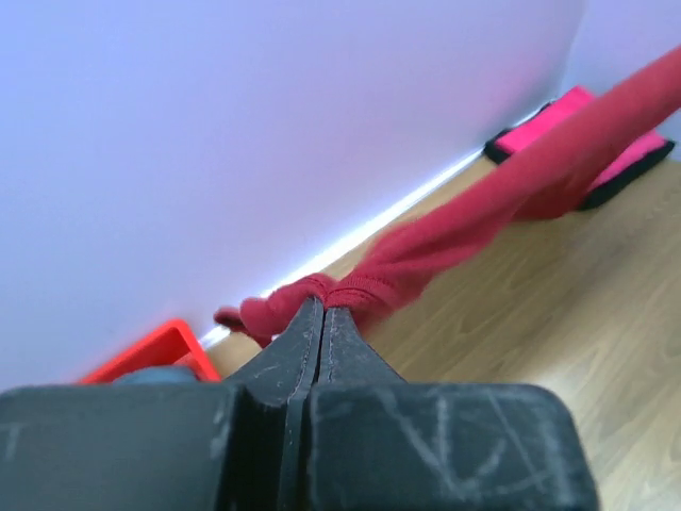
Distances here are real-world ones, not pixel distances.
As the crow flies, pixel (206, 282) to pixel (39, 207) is 0.244 meters.
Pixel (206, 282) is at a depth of 0.601 meters.
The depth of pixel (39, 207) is 0.390 meters.
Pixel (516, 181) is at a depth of 0.185 meters.
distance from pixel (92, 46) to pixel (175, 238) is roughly 0.231 meters
